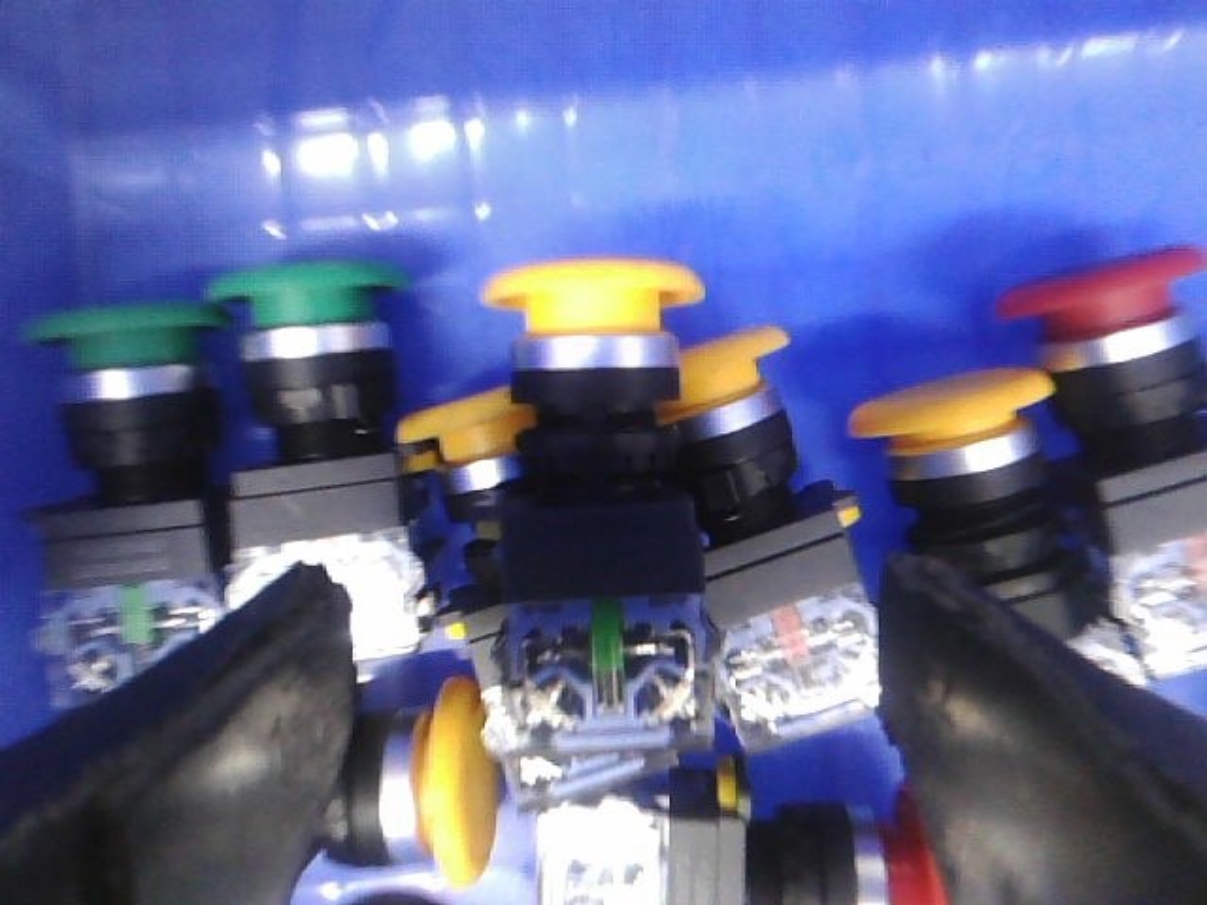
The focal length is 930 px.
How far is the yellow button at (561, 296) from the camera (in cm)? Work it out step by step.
True span ~ 3.6 cm
Endpoints: (483, 298), (702, 293)
Apparent span = sqrt((702 - 483)**2 + (298 - 293)**2) = 219 px
Depth = focal length * true span / apparent span = 930 * 3.6 / 219 = 15.3 cm
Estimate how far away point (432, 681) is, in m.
0.197
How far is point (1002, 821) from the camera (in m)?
0.073
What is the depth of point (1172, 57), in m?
0.196
